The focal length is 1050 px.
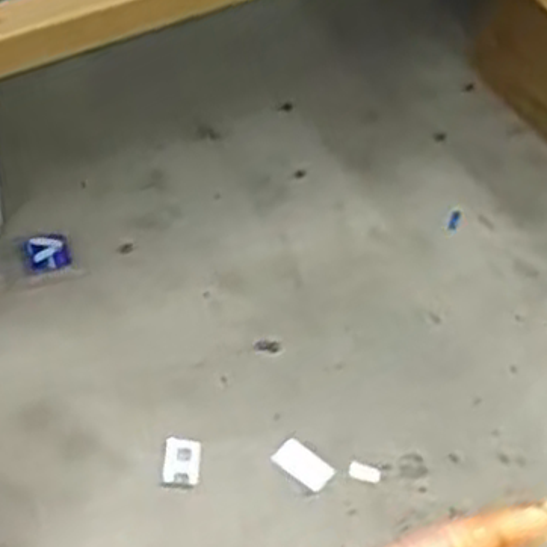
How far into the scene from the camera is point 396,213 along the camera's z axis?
1.81 m

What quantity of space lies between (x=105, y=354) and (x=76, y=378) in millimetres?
55

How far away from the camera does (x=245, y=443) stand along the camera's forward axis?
1.50 m

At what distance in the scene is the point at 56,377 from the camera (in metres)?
1.52

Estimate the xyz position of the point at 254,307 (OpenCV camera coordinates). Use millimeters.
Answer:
(-30, 52, 1628)

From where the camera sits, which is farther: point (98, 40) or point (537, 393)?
point (537, 393)

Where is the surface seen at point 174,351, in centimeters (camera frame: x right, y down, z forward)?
(-14.5, 11.4, 153.9)

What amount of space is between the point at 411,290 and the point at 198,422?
16.43 inches

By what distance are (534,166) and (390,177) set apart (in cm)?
29.1

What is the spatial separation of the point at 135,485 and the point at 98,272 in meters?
0.35

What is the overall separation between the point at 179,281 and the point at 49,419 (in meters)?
0.31

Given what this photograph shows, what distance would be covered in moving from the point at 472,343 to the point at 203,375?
16.58 inches

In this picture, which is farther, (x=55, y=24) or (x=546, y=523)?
(x=55, y=24)

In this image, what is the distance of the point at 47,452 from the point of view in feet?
4.79

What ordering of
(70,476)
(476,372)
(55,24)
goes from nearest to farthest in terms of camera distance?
(55,24) → (70,476) → (476,372)

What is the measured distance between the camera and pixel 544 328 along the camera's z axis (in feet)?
5.54

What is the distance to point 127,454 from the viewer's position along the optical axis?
1.45m

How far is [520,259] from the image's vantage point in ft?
5.90

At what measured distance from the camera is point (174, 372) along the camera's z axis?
1.51 meters

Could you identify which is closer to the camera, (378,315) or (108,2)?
(108,2)

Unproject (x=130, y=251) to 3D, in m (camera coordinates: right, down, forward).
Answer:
(-0.228, -0.035, 1.668)

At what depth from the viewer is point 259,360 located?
156.4 centimetres

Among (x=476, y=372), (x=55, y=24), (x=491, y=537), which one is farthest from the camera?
(x=476, y=372)
